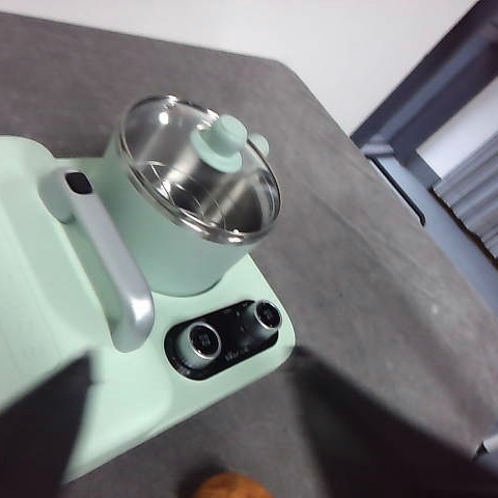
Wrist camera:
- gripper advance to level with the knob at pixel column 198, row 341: 21.9 centimeters
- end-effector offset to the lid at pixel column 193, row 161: left 0.1 centimeters, up 0.1 centimeters, forward 29.5 centimeters
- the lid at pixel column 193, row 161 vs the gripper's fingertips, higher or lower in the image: higher
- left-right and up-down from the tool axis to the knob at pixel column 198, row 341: right 0.3 centimeters, down 12.8 centimeters
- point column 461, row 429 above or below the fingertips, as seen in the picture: below
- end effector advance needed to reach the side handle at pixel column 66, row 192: 22.0 centimeters
